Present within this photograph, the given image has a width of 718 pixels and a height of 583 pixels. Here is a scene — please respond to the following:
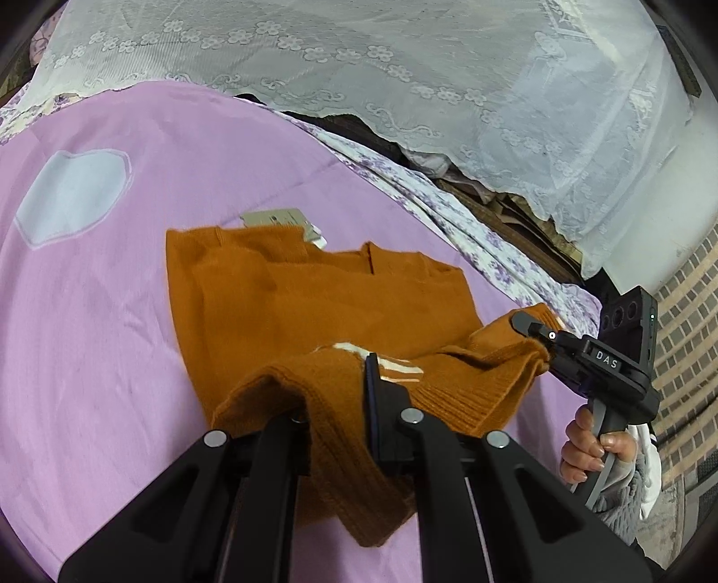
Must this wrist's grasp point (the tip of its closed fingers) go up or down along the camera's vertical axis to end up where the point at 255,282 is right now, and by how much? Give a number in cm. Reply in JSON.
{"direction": "up", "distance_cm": 4.3}

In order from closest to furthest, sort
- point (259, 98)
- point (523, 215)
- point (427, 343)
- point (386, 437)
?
point (386, 437)
point (427, 343)
point (259, 98)
point (523, 215)

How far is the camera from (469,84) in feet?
1.379

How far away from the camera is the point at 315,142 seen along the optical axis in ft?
1.299

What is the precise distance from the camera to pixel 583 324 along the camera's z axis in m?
0.530

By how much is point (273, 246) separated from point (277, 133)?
264 millimetres

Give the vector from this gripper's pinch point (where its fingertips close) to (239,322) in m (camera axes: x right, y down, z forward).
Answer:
(-0.075, -0.017, 0.037)

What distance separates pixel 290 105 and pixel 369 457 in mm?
622

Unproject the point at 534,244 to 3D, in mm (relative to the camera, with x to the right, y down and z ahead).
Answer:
(526, -147, 680)

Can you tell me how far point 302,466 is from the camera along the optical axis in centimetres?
7.0

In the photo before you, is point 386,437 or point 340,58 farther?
point 340,58

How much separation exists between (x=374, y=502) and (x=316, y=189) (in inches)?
13.78

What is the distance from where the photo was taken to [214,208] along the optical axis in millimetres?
236

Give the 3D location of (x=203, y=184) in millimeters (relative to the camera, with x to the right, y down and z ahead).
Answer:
(-163, -119, 247)

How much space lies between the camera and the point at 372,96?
46.8 centimetres

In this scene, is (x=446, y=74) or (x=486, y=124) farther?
(x=486, y=124)

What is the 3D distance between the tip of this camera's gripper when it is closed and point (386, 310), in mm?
129

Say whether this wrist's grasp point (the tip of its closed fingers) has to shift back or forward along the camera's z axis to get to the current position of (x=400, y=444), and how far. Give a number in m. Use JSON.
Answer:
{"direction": "back", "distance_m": 0.060}

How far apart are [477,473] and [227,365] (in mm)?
140

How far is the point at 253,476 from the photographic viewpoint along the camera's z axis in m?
0.053

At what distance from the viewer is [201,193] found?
239mm

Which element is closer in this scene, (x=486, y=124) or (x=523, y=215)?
(x=486, y=124)

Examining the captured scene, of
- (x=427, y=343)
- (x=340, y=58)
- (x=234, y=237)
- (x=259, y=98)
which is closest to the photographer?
(x=234, y=237)

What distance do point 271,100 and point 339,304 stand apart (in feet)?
1.671

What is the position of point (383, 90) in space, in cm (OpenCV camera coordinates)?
(5.7, -42.4, 45.9)

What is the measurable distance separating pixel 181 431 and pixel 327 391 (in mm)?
105

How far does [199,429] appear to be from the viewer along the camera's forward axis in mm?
124
